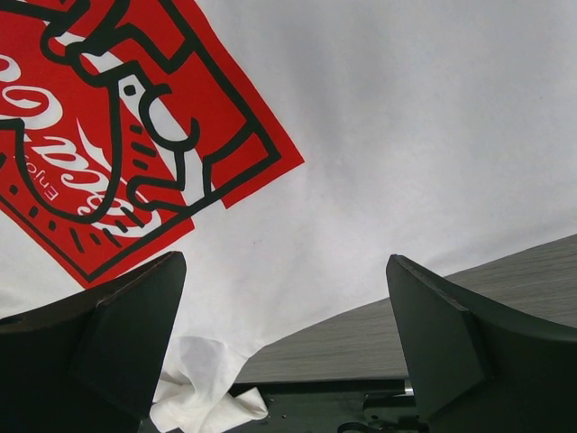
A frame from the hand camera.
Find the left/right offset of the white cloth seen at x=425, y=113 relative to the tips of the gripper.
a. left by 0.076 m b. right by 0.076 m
b. right by 0.076 m
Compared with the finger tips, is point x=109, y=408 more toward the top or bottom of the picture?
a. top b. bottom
b. bottom
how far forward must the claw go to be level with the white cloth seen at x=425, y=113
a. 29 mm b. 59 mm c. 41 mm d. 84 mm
d. 84 mm
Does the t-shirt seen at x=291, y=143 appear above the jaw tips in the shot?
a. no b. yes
b. yes
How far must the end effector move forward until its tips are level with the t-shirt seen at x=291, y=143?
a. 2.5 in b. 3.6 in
b. 3.6 in
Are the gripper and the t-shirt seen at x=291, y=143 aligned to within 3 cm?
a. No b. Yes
b. Yes
